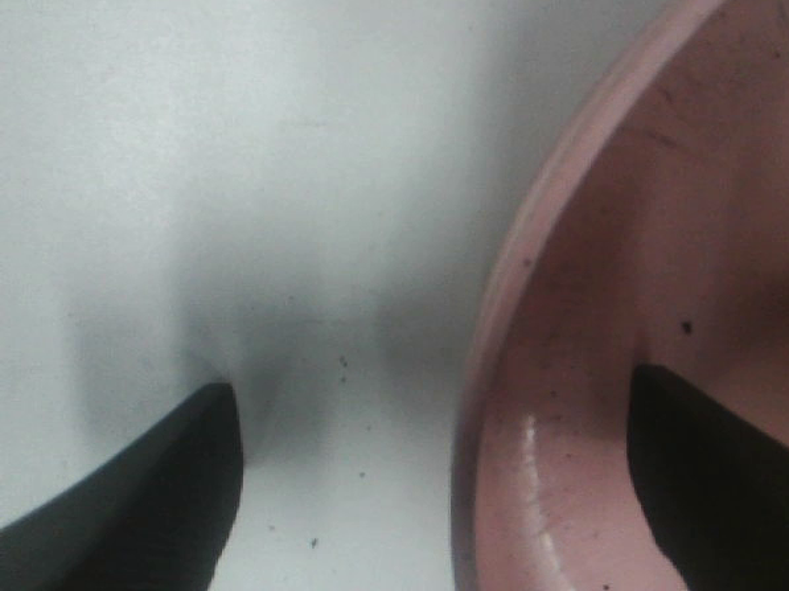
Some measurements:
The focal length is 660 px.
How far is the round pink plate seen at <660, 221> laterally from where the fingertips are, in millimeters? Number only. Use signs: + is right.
39
